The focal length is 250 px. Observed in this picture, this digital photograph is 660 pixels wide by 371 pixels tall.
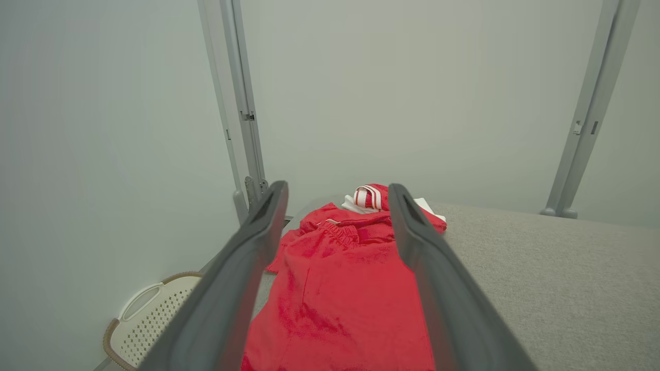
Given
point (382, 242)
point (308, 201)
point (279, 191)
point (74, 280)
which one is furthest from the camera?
point (308, 201)

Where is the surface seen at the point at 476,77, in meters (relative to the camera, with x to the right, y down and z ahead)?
(0.374, -0.253, 0.629)

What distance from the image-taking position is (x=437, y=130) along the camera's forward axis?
2.317 feet

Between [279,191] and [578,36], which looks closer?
[279,191]

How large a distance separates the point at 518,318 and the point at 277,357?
257 millimetres

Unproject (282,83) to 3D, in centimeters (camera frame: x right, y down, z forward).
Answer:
(-14.5, -29.5, 78.8)

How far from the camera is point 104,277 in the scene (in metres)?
0.500

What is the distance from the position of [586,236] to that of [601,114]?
40.3 cm

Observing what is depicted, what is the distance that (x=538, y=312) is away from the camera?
0.269 m

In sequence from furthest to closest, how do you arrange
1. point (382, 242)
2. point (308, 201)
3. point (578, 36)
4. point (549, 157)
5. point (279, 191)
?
point (308, 201) > point (549, 157) > point (578, 36) > point (382, 242) > point (279, 191)

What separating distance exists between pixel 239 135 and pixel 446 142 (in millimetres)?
651

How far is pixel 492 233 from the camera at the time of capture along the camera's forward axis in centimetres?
40.2

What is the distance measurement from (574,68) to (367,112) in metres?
0.502

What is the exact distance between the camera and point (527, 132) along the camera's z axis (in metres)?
0.639

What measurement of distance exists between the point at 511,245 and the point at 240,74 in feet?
2.699

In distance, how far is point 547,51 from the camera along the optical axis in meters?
0.564

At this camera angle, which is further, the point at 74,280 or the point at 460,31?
the point at 460,31

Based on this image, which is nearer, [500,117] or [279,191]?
[279,191]

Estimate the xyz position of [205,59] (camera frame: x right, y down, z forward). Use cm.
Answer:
(-33.3, -31.9, 67.4)

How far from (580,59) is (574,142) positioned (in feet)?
0.663

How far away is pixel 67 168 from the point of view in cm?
42.4

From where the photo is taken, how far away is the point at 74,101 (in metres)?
0.422

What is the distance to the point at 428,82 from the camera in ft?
2.185
